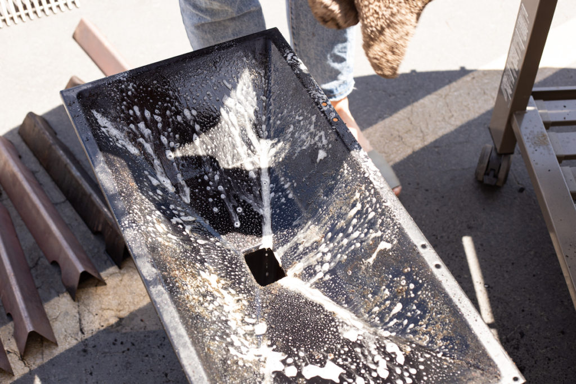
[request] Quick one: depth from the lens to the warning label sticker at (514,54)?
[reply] 143.2 cm.
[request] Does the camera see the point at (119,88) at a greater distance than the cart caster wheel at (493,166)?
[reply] No.
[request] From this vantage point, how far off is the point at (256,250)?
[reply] 124.4 cm.
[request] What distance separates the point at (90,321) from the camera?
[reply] 141.8 cm.
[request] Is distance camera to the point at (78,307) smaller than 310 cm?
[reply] Yes.
